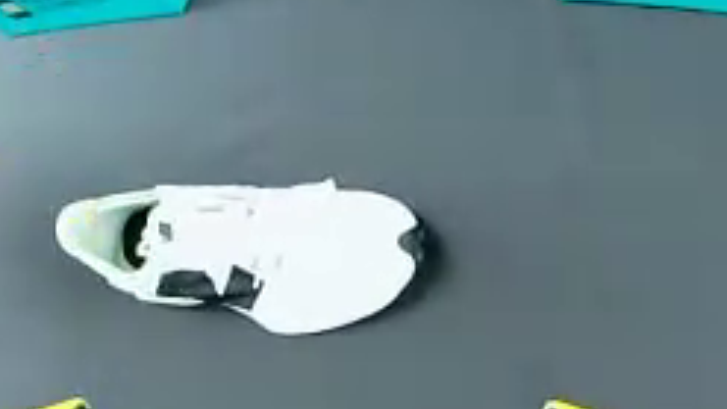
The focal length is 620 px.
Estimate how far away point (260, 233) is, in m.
0.464
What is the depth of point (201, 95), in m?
0.609
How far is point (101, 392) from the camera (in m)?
0.565
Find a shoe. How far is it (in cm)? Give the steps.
Pixel: (251, 254)
Endpoints: (236, 186), (241, 316)
Size in pixels = √((241 − 236)² + (316 − 186)²) = 130 px
True size ≈ 10.1 cm
Distance from the camera = focal length × true size ÷ size in pixels = 620 × 10.1 ÷ 130 = 48.2 cm
